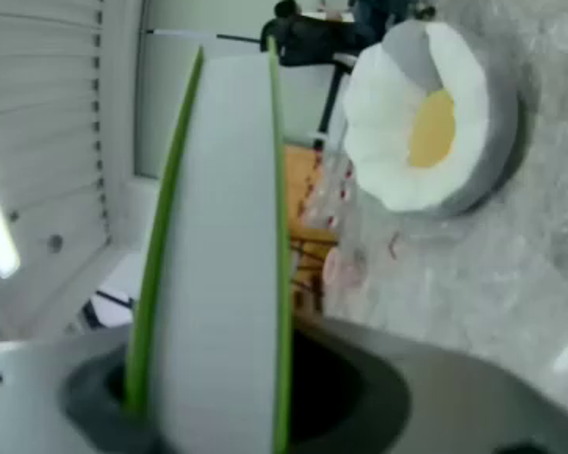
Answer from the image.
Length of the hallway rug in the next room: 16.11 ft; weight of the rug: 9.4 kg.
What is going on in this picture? A sideways view of a room from a gripper camera shows a pale, flat-faced item with green edges close up, with a round white and grey padded object and a person in dark clothing farther back.
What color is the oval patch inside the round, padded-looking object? Yellow
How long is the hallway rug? 16.11 ft
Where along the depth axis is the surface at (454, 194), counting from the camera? 0.82 m
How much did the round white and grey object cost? I can't tell its price from the photo.
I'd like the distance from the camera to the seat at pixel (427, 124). 0.98 m
